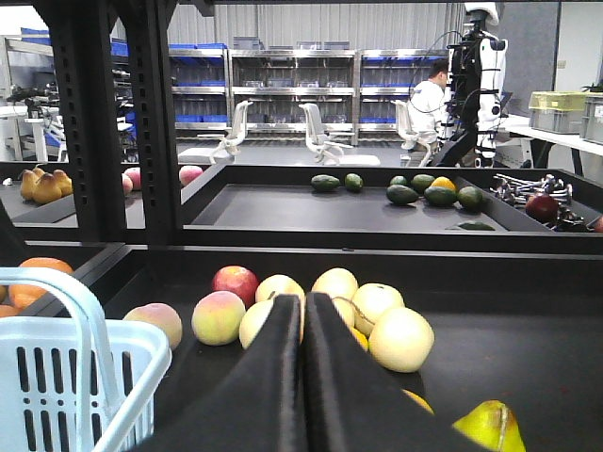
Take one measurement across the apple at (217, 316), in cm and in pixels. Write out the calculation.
Physical size ≈ 7.8 cm
Edge pixels: (209, 344), (225, 291)
Size in pixels = √((225 - 209)² + (344 - 291)²) = 55 px
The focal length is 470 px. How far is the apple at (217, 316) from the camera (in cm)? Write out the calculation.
Depth = focal length × physical size / size in pixels = 470 × 7.8 / 55 = 66.7 cm
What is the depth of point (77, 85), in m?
0.823
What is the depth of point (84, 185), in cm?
87.0
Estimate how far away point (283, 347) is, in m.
0.088
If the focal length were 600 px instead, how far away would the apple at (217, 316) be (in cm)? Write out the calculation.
Depth = focal length × physical size / size in pixels = 600 × 7.8 / 55 = 85.1 cm
